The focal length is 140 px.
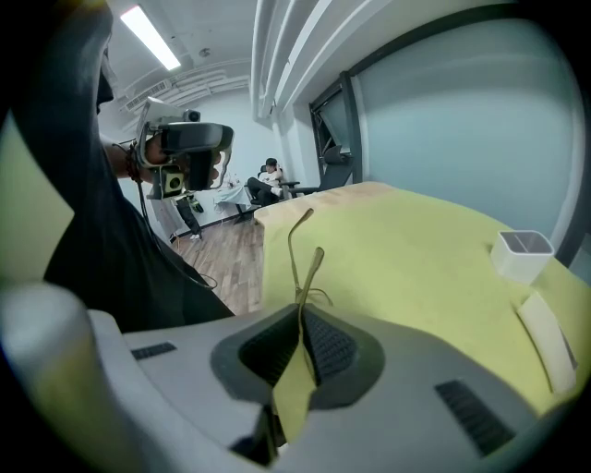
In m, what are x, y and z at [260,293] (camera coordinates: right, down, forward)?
(-0.332, 0.536, 1.168)

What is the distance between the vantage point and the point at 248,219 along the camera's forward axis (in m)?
2.81

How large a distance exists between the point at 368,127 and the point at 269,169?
1.71 m

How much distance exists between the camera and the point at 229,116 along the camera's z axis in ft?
6.94

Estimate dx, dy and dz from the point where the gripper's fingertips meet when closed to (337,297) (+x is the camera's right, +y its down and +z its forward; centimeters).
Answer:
(7.0, 4.9, 9.8)

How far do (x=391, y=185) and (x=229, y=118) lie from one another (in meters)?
3.07

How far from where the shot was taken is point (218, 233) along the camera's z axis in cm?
250.4

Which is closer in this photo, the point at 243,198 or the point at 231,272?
the point at 231,272

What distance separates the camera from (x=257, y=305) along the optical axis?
1.06 metres

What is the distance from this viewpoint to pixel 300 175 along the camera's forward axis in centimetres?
225.6

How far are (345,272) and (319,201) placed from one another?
43.8 centimetres

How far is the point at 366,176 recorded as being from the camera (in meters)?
1.34

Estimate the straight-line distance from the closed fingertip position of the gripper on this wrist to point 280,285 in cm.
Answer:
15.3

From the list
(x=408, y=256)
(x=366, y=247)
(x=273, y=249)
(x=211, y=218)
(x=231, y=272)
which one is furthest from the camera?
(x=211, y=218)

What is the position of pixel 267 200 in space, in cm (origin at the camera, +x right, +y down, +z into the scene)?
(-45.4, -50.1, 200.9)

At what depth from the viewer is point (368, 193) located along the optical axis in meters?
0.62

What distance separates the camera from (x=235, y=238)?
2.18m

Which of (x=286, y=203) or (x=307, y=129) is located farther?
(x=307, y=129)

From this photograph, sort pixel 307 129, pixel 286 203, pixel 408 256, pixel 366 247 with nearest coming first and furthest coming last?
1. pixel 408 256
2. pixel 366 247
3. pixel 286 203
4. pixel 307 129

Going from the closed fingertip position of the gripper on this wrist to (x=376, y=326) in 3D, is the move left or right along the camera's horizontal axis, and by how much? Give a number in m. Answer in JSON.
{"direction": "right", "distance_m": 0.048}

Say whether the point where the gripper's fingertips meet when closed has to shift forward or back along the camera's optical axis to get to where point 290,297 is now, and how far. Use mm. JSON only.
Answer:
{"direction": "forward", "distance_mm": 115}

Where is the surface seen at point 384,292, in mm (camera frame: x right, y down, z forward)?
(138, 94, 191)

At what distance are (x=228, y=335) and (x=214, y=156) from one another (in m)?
0.19

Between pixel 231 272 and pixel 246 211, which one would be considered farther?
pixel 246 211

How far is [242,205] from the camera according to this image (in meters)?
2.81

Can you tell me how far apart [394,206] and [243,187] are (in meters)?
2.39

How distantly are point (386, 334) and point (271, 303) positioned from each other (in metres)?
0.20
